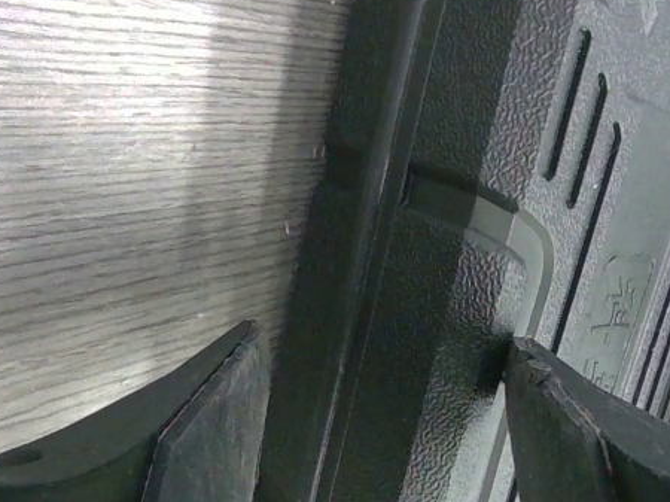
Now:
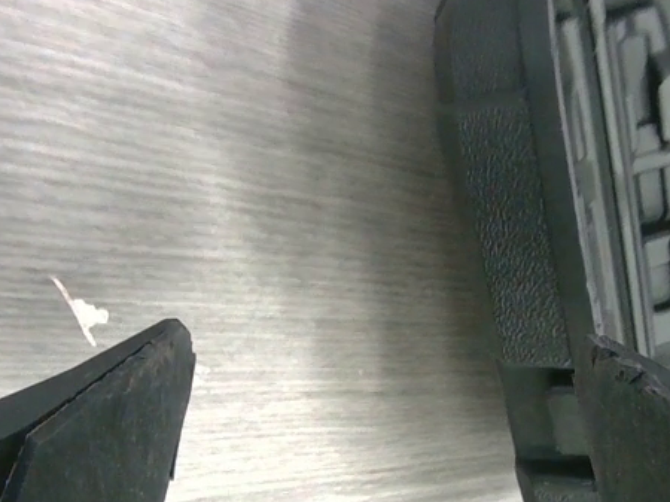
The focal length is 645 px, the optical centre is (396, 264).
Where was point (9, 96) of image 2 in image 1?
out of view
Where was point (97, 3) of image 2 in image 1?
out of view
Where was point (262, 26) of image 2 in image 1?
out of view
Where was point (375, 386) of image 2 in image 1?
out of view
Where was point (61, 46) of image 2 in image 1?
out of view
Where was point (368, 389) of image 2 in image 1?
out of view
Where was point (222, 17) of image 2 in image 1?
out of view
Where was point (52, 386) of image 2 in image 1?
on the gripper
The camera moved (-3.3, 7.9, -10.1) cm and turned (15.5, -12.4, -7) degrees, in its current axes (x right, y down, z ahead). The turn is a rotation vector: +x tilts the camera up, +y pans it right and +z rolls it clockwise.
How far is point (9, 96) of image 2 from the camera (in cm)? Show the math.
Same point in image 1: out of view, so can't triangulate
Estimated depth ≈ 16.7 cm
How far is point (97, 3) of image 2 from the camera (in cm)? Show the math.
Same point in image 1: out of view, so can't triangulate
Estimated depth ≈ 17.6 cm
